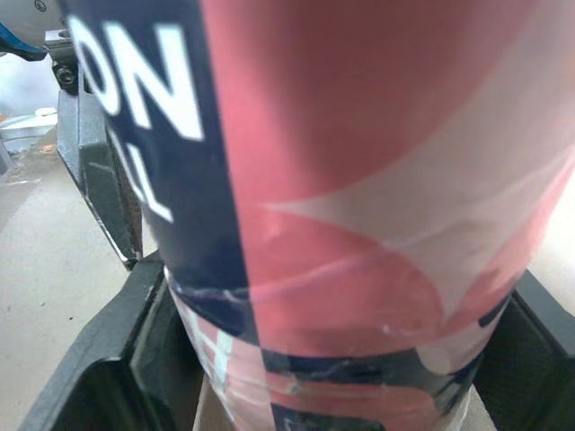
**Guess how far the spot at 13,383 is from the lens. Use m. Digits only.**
0.089

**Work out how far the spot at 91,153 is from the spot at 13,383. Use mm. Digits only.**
63

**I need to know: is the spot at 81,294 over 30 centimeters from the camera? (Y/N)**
N

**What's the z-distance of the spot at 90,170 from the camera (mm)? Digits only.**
90

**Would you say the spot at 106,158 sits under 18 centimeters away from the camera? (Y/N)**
Y

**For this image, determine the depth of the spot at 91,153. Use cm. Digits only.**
9.1

